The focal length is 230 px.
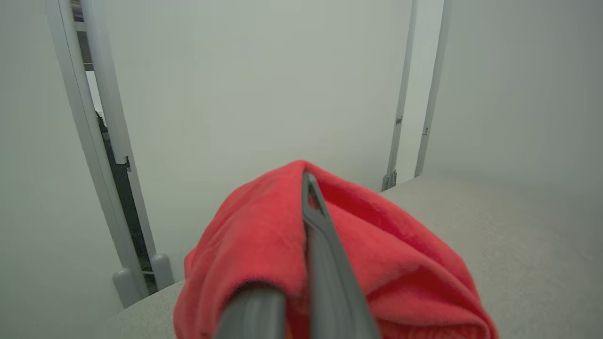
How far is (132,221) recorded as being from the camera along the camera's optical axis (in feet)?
1.66

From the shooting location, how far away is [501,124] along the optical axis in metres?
0.73

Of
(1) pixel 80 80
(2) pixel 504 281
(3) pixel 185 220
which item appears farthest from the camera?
(3) pixel 185 220

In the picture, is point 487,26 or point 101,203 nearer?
point 101,203

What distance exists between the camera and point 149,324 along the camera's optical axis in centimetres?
29.2

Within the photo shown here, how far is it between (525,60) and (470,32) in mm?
192

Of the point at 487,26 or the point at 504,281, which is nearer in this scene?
the point at 504,281

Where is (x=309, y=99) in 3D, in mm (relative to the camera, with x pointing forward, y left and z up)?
(688, -30, 207)

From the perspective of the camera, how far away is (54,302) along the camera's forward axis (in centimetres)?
44.4

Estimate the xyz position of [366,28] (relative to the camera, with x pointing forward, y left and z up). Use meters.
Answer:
(0.733, -0.216, 0.450)

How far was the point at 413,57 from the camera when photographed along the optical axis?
916 millimetres

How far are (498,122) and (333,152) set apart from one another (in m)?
0.56

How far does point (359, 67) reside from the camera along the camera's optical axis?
2.533 feet

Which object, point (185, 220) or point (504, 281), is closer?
point (504, 281)

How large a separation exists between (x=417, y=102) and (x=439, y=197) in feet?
1.69

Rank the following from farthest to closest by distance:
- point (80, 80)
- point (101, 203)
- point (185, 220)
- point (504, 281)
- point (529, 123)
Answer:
point (529, 123)
point (185, 220)
point (101, 203)
point (80, 80)
point (504, 281)

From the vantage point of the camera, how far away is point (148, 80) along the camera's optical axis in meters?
0.44

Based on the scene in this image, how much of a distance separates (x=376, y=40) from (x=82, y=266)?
1017 mm

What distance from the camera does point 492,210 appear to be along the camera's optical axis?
1.754 ft

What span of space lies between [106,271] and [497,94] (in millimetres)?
1198

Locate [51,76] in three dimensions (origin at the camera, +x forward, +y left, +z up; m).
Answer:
(0.353, 0.405, 0.149)

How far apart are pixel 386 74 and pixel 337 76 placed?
26.9 centimetres

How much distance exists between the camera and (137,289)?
547 millimetres
